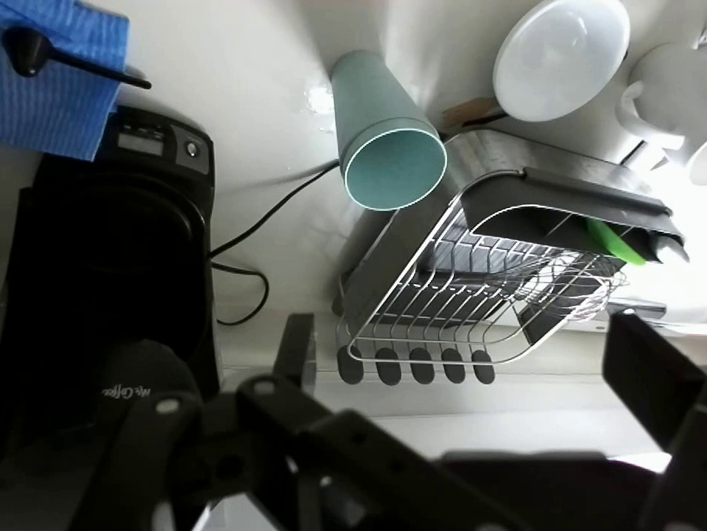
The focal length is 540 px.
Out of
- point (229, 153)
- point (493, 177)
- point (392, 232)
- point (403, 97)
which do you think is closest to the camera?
point (403, 97)

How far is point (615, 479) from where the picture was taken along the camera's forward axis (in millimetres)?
89

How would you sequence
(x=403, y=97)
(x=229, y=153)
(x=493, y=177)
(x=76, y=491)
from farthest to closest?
(x=229, y=153) → (x=493, y=177) → (x=403, y=97) → (x=76, y=491)

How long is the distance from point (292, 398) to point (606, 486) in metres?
0.06

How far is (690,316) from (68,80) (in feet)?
3.87

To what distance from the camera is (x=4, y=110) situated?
455 mm

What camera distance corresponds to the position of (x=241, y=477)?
0.12 m

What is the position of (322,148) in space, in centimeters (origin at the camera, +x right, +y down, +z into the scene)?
(-3.4, -12.7, 58.7)

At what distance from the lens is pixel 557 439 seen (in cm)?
90.4

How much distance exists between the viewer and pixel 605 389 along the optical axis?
103.1cm

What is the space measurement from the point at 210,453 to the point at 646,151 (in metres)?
0.73

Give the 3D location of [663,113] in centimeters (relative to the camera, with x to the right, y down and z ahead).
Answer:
(31.3, -15.3, 54.3)

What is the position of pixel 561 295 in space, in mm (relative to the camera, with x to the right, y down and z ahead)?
(301, 43, 779)

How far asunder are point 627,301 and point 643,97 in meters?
0.54

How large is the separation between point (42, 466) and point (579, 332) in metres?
0.97

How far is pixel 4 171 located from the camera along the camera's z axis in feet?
1.71

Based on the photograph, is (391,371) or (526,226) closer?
(526,226)

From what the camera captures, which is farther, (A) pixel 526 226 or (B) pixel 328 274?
(B) pixel 328 274

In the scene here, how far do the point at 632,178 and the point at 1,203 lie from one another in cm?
67.9

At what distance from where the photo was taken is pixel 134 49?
0.46 meters

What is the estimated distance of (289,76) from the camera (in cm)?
51.2

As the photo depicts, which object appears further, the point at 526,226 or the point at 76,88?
the point at 526,226

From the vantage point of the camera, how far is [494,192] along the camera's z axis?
50.3cm
